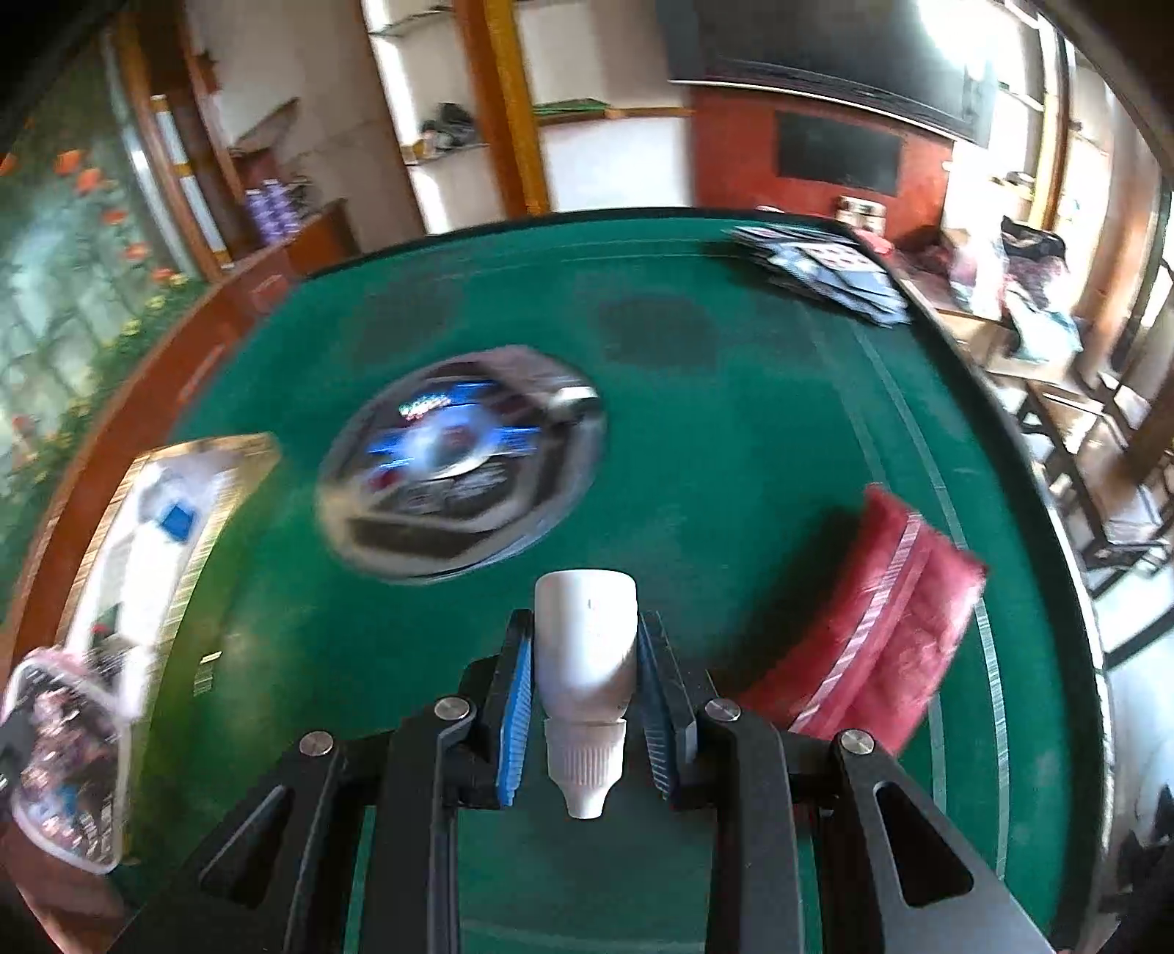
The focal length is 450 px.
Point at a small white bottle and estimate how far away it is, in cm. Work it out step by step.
Location: (585, 610)
Edges: (538, 694), (632, 694)
Size in the image = 632 - 538 = 94 px
Real size: about 2.3 cm
Depth = focal length * real size / size in the image = 450 * 2.3 / 94 = 11.0 cm
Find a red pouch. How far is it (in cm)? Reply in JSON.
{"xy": [808, 690], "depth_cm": 14.5}
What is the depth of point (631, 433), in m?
0.266
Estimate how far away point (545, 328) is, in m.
0.348
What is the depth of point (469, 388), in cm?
31.2
